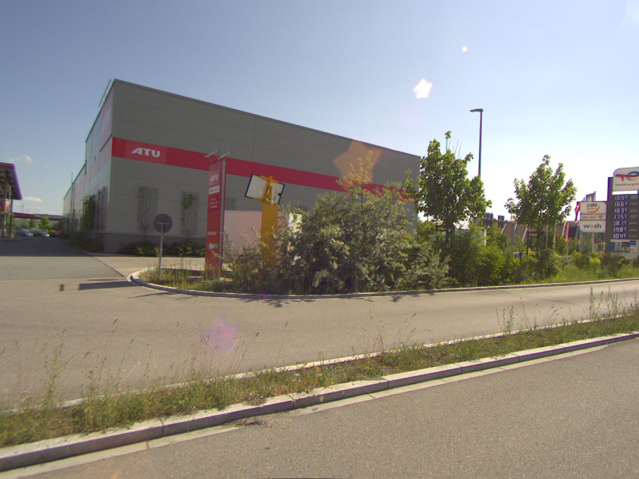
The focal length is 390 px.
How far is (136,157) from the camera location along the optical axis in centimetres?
2192

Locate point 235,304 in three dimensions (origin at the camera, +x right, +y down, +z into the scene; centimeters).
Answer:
(-179, 132, 824)

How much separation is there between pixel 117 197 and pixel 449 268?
17637 mm

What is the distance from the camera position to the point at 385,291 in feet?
35.3

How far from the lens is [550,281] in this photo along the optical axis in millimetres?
15011

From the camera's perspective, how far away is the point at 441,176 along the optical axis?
1440 centimetres

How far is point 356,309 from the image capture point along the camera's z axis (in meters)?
8.25

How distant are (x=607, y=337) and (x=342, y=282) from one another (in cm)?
633

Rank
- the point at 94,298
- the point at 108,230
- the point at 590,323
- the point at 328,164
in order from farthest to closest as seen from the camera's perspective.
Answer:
1. the point at 328,164
2. the point at 108,230
3. the point at 94,298
4. the point at 590,323

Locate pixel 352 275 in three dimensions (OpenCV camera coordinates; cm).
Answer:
(90, 96, 1084)

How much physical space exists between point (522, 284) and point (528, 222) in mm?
7287

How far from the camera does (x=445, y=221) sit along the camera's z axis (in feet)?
48.9

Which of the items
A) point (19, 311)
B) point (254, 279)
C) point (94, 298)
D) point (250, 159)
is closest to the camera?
point (19, 311)

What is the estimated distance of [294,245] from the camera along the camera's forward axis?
422 inches

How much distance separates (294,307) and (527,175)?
51.0 ft

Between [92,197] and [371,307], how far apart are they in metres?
25.8

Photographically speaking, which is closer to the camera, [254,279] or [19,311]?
[19,311]

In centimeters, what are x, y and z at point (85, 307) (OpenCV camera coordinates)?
(-450, 126, 739)

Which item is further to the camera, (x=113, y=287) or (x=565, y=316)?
(x=113, y=287)

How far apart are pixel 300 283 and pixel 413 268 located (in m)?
3.47

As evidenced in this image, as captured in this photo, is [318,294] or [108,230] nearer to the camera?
[318,294]

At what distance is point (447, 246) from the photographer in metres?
14.2

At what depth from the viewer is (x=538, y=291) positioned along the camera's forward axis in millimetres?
12190
